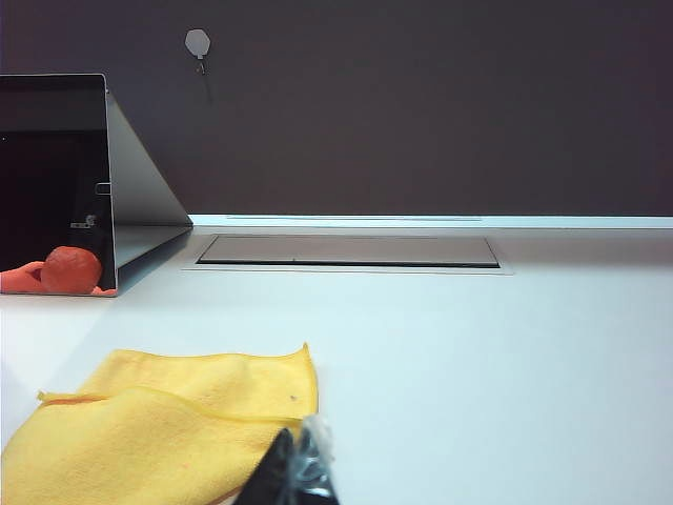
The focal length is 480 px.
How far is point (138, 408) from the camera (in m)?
0.31
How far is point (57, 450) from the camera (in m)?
0.28
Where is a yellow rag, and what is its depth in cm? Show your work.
Location: (159, 426)
Opposite edges: (16, 431), (300, 423)
Apparent span = sqrt((300 - 16)^2 + (431 - 423)^2) = 284 px
True span: about 18.5 cm
Distance from the camera = focal length * true span / apparent span = 480 * 18.5 / 284 = 31.3 cm
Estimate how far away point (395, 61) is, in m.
0.60
